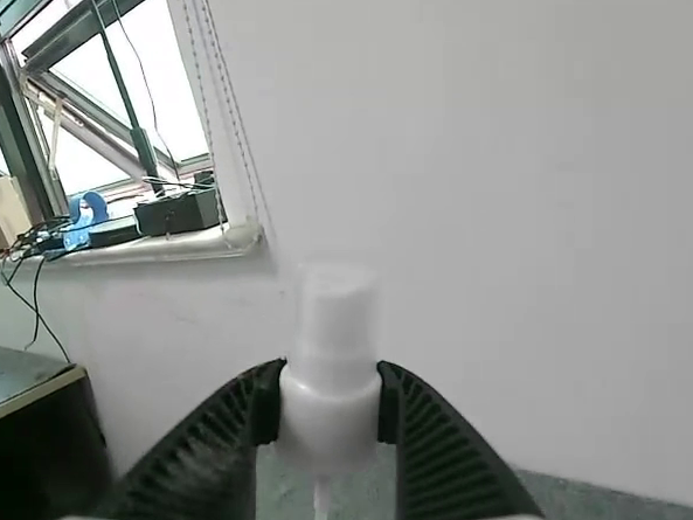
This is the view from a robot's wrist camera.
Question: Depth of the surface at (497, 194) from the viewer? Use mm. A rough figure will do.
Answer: Around 434 mm

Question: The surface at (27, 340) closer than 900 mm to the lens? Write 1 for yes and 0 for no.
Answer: 0

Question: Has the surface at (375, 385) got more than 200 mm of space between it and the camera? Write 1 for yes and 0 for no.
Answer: 0

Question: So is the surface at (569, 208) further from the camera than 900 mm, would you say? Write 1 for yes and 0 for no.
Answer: 0

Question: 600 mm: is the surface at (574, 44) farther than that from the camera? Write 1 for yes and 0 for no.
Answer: 0

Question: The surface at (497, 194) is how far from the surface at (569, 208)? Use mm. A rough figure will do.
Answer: Around 57 mm

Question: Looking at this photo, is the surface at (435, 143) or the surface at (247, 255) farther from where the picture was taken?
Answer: The surface at (247, 255)

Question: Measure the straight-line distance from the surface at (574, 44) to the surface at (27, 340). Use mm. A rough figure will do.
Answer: Around 1346 mm

